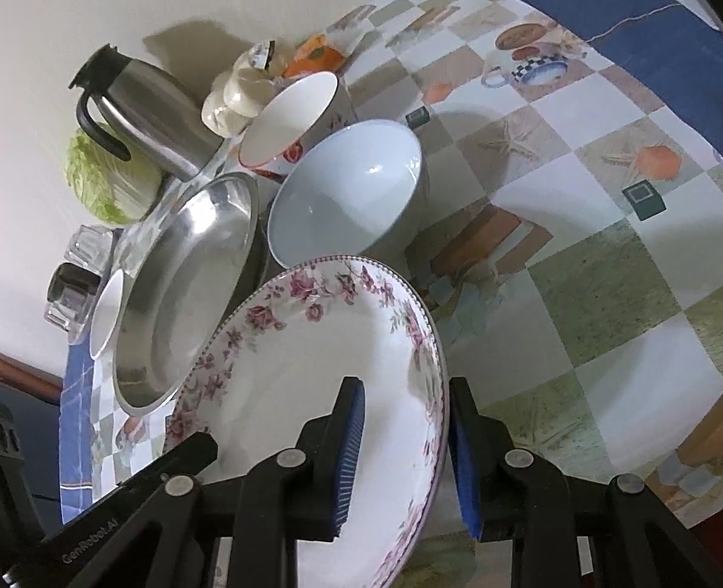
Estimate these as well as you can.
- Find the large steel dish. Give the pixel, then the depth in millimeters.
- (x=180, y=287), 361 millimeters
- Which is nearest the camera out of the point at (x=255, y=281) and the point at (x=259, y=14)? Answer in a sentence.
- Between the point at (x=255, y=281) and the point at (x=259, y=14), the one closer to the camera is the point at (x=255, y=281).
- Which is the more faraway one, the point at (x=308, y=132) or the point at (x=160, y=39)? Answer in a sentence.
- Out of the point at (x=308, y=132) and the point at (x=160, y=39), the one further from the camera is the point at (x=160, y=39).
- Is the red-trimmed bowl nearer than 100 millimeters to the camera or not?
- Nope.
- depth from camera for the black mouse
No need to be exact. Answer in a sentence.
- I'd need a view that shows the black mouse, and this one doesn't.
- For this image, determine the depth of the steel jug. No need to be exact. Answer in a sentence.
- The image puts the steel jug at a depth of 447 millimeters.
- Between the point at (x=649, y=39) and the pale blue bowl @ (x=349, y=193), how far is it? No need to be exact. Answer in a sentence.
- The Euclidean distance from the pale blue bowl @ (x=349, y=193) to the point at (x=649, y=39) measures 292 millimeters.
